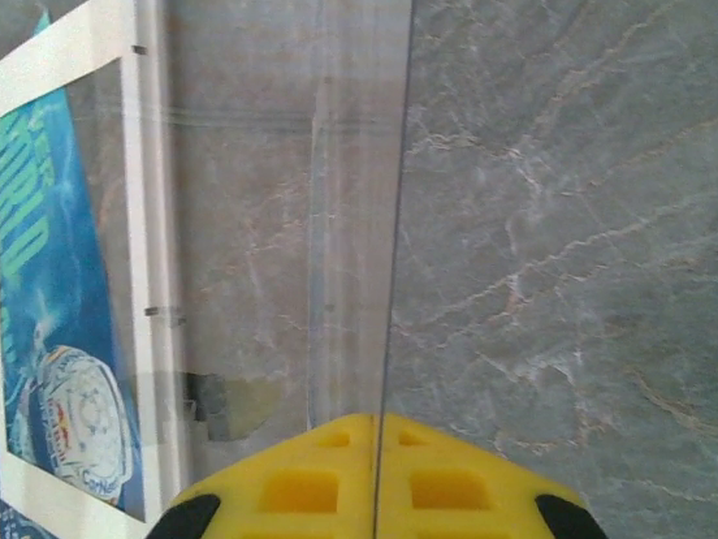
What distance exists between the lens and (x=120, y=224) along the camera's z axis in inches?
13.41

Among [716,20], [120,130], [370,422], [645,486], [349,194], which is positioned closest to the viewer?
[370,422]

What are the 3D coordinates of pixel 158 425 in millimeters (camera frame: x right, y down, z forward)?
(-126, 97, 326)

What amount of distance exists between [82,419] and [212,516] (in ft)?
1.26

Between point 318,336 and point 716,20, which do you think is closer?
point 716,20

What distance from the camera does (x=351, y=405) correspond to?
0.750 feet

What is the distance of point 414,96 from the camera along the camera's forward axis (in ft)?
0.64

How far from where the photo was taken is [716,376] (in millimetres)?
142

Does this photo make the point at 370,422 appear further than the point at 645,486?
No

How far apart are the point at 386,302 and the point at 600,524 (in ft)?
0.35

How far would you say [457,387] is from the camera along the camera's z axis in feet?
0.64

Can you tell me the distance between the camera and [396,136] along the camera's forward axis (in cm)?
20.3

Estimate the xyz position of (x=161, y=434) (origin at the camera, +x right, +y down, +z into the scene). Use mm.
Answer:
(-123, 102, 324)

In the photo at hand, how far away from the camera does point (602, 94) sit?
0.15m

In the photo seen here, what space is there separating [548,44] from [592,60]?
0.053ft

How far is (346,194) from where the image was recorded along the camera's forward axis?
220 mm

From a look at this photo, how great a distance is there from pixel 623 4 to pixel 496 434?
0.15m

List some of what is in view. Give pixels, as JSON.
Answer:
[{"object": "clear pane", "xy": [357, 199]}]
